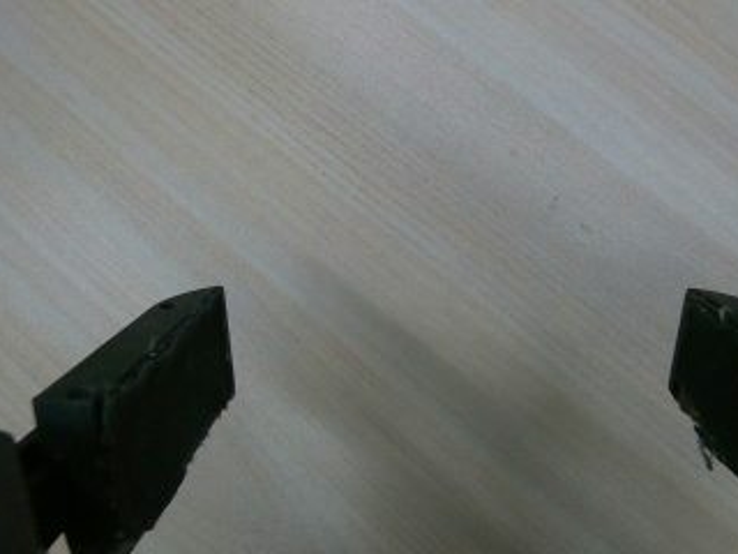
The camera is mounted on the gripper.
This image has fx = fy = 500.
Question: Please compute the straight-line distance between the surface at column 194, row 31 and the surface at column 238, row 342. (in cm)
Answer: 8.9 cm.

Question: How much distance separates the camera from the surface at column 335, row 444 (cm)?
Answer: 12.8 cm.

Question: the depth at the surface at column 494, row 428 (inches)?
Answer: 4.9 in.

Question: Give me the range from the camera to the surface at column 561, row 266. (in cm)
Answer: 12.6 cm.

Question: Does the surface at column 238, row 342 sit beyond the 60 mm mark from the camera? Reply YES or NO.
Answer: YES.

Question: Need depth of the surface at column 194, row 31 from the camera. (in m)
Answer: 0.145 m.

